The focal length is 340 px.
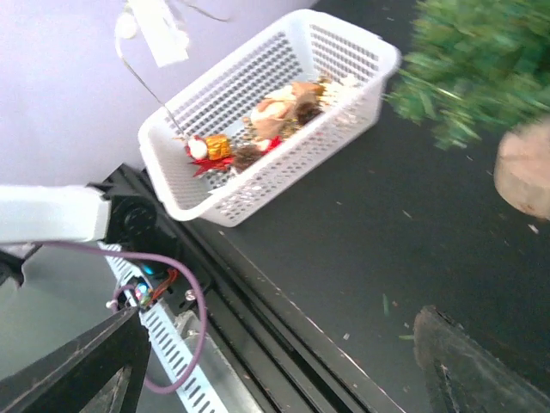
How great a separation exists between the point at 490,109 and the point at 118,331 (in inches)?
8.90

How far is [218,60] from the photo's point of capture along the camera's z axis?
2.446ft

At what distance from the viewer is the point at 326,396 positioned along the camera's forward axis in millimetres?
338

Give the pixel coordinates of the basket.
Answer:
(258, 181)

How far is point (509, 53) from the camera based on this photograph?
0.633ft

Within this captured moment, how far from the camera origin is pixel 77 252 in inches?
24.61

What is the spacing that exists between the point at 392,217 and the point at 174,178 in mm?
306

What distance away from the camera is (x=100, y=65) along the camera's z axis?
61.1 centimetres

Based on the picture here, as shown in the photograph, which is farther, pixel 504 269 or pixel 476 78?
pixel 504 269

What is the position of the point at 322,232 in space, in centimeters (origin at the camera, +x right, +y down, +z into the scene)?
(6.6, 3.3, 43.8)

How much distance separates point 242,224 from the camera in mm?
500

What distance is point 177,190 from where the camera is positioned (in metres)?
0.465

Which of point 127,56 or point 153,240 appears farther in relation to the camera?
point 127,56

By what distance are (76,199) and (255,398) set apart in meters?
0.292

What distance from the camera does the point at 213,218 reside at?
0.436 meters

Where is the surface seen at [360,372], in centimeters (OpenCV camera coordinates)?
(8.9, 16.6, 33.6)

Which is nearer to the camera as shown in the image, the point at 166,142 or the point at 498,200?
the point at 498,200

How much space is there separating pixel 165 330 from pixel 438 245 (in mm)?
360
